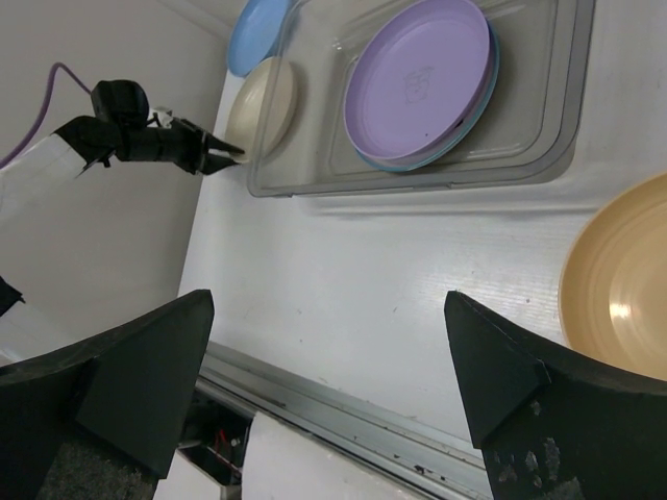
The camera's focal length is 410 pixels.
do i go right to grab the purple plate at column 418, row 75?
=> yes
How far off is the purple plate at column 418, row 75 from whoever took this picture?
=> 47.7 cm
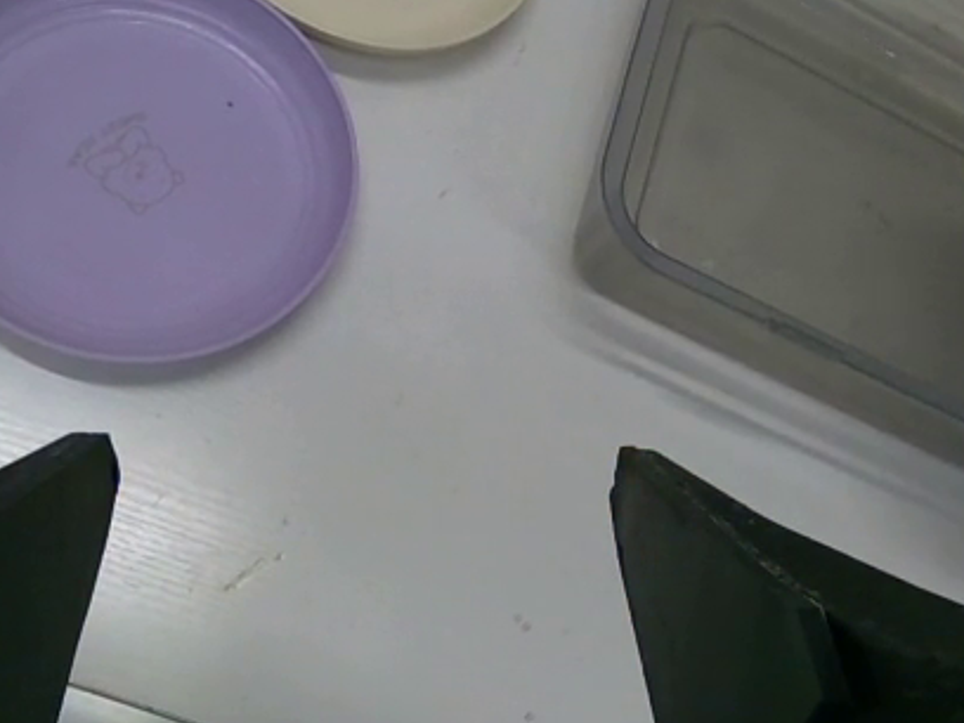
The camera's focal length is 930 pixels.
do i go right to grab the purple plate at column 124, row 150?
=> no
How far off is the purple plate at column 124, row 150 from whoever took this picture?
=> 42.4 cm
